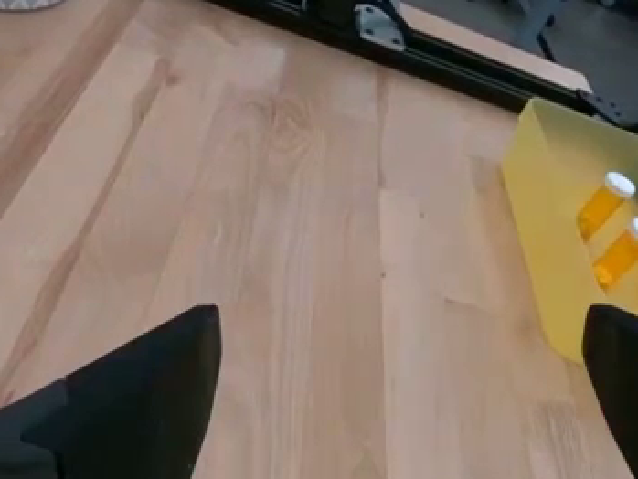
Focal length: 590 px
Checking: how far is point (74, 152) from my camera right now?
Roughly 392 mm

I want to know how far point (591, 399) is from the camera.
Roughly 397 mm

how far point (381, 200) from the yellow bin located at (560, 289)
Roughly 149 mm

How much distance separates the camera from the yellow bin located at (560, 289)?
Roughly 418 mm

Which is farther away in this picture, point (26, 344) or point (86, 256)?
Point (86, 256)

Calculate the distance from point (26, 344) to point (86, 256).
Roughly 63 mm

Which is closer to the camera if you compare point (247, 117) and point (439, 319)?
Point (439, 319)

